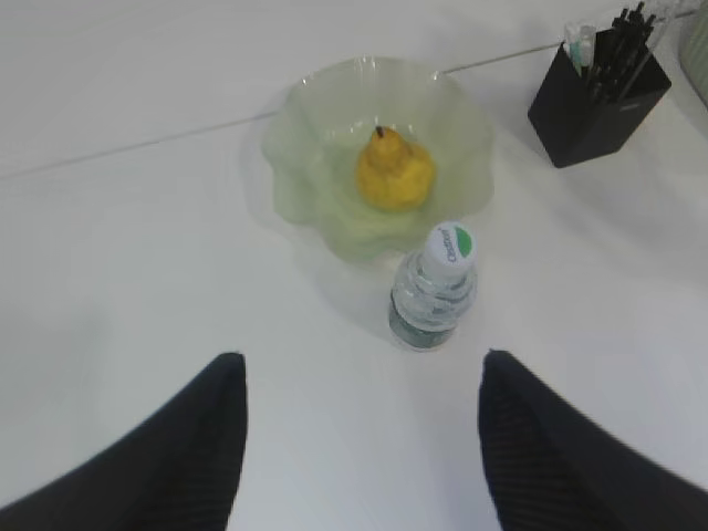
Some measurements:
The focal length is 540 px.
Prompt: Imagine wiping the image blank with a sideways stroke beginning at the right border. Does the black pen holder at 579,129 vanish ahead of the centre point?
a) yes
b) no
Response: a) yes

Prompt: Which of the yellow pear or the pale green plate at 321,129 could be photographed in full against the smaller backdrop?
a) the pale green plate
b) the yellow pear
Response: b) the yellow pear

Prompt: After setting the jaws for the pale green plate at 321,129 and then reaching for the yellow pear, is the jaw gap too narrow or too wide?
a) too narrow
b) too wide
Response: b) too wide

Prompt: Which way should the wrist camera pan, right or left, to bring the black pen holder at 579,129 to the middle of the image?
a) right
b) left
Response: a) right

